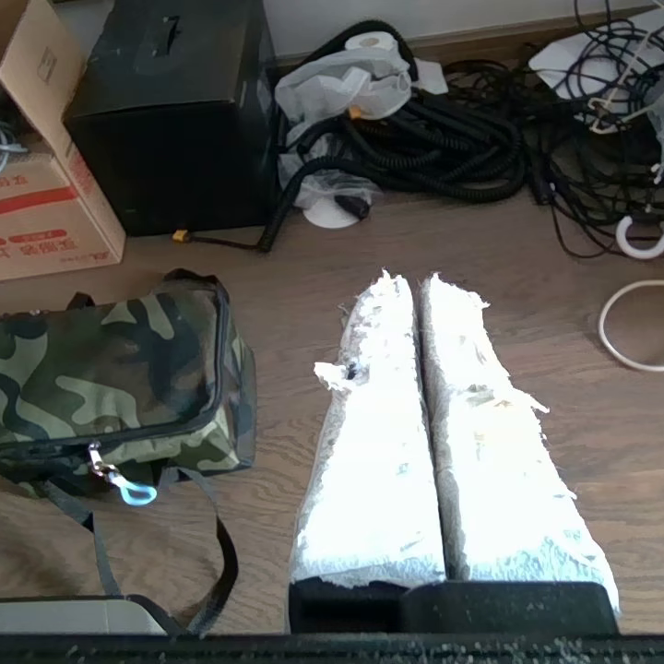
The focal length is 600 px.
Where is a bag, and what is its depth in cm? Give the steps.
Location: (108, 397)
Edges: (26, 487), (224, 290)
Size in the image = sqrt((224 - 26)**2 + (487 - 290)**2) = 279 px
Physical size ~ 33.9 cm
Depth = focal length * physical size / size in the image = 600 * 33.9 / 279 = 72.9 cm
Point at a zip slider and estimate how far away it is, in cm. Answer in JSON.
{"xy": [136, 494], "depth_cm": 75.0}
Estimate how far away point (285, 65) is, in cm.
122.6
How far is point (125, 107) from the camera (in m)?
0.86
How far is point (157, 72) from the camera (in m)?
0.91
